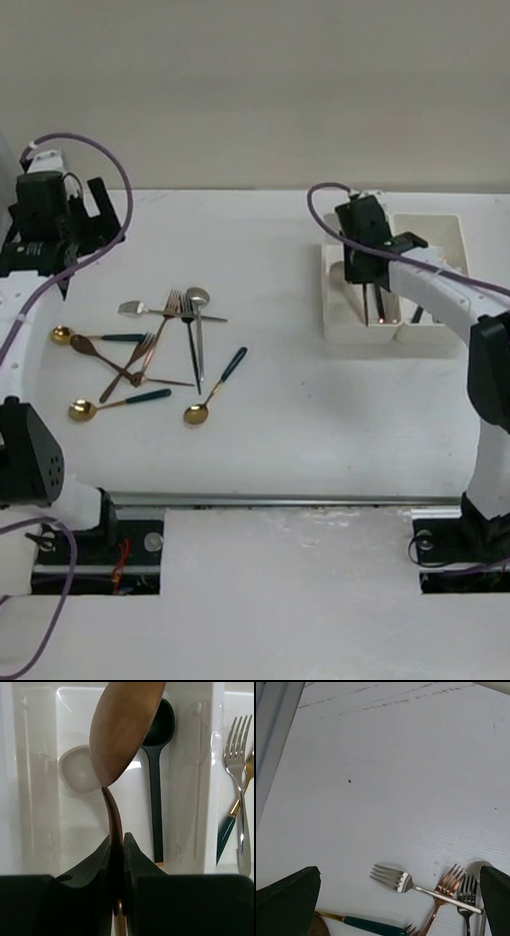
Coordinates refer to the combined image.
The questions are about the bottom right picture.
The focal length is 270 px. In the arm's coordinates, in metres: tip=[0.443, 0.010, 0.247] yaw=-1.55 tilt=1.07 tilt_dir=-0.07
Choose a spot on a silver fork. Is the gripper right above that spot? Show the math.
Silver fork: pixel (400, 881)
Where the gripper would land: (377, 883)
Error right in the image ~ 0.031 m
Error up in the image ~ 0.003 m
Image right, in the arm's axes = (cos(yaw), sin(yaw)) = (cos(-1.55), sin(-1.55)) = (0.021, -1.000)
Image up, in the arm's axes = (-sin(yaw), cos(yaw)) = (1.000, 0.021)
Move = error right * image right + error up * image up = 0.031 * (0.021, -1.000) + 0.003 * (1.000, 0.021) = (0.004, -0.031) m
Target = tip + move = (0.443, 0.010) + (0.004, -0.031) = (0.447, -0.021) m
Length of the move = sqrt(0.004**2 + (-0.031)**2) = 0.031 m
Lined up (within 0.02 m)? 0.031 >= 0.02, so no
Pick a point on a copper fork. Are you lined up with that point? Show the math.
Copper fork: pixel (447, 884)
Where the gripper would land: (377, 883)
Error right in the image ~ 0.098 m
Error up in the image ~ -0.001 m
Image right, in the arm's axes = (cos(yaw), sin(yaw)) = (cos(-1.55), sin(-1.55)) = (0.021, -1.000)
Image up, in the arm's axes = (-sin(yaw), cos(yaw)) = (1.000, 0.021)
Move = error right * image right + error up * image up = 0.098 * (0.021, -1.000) + (-0.001) * (1.000, 0.021) = (0.001, -0.098) m
Target = tip + move = (0.443, 0.010) + (0.001, -0.098) = (0.444, -0.088) m
Length of the move = sqrt(0.001**2 + (-0.098)**2) = 0.098 m
Lined up (within 0.02 m)? 0.098 >= 0.02, so no
